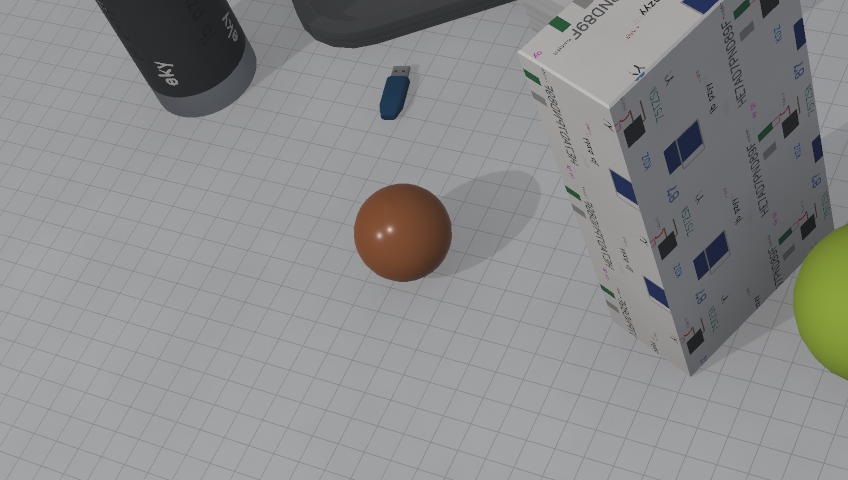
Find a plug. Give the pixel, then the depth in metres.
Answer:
(395, 93), 0.753 metres

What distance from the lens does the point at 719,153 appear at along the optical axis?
566mm

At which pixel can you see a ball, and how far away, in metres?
(402, 232), 0.668 metres

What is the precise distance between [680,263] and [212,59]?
0.882 ft

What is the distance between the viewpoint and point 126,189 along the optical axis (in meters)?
0.772

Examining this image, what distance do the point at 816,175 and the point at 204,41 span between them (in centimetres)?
28.2

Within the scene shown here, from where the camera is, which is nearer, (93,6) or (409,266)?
(409,266)

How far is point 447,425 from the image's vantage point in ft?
2.145

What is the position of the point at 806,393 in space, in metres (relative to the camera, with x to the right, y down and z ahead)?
(0.139, 0.056, 0.619)

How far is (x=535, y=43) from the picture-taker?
1.745 feet

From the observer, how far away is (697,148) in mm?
555

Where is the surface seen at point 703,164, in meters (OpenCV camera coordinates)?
(0.093, -0.025, 0.563)

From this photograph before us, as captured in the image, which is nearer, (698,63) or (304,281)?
(698,63)

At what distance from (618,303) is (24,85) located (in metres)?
0.345

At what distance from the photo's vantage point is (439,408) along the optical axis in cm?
65.9

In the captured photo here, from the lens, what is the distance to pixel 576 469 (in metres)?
0.628

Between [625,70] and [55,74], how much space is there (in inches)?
15.62

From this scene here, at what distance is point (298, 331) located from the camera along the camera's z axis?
699 mm

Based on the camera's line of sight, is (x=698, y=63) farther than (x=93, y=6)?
No
